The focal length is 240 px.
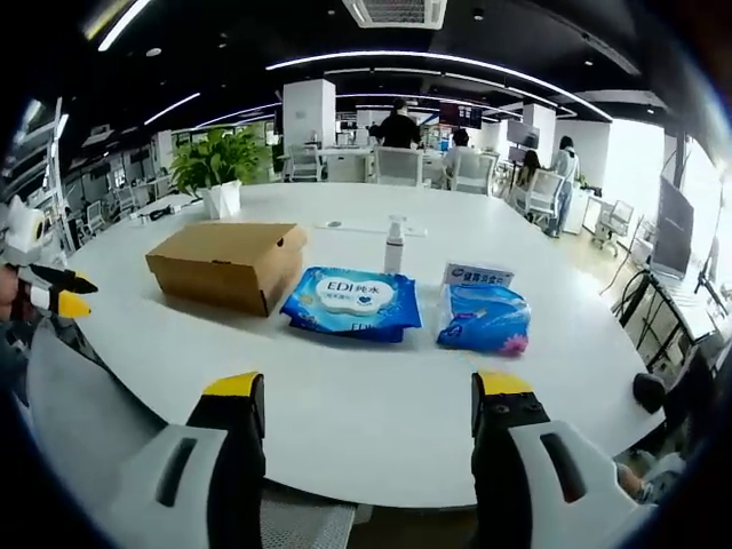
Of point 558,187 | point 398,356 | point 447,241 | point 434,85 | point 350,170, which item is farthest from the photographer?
point 434,85

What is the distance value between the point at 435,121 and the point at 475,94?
1514mm

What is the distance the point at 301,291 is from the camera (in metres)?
0.342

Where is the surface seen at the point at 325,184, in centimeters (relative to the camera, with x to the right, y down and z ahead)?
(-21.0, -42.8, 113.2)

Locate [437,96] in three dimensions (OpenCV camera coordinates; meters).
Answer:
(1.855, -4.645, 5.001)

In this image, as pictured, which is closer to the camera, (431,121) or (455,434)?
(455,434)

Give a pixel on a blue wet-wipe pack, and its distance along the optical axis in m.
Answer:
(349, 301), 0.323 m

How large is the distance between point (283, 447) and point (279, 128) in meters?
6.697

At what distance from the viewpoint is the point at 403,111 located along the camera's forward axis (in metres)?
2.475

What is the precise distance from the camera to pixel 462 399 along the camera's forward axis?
0.758 feet

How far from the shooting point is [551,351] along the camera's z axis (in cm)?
27.3

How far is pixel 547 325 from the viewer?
12.61 inches

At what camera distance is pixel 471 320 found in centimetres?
28.9

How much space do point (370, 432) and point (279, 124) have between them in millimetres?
6750

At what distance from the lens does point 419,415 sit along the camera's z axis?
21.9 cm

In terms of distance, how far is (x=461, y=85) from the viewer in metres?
4.347

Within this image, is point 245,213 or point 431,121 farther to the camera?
point 431,121

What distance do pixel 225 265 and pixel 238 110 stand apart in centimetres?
673.4
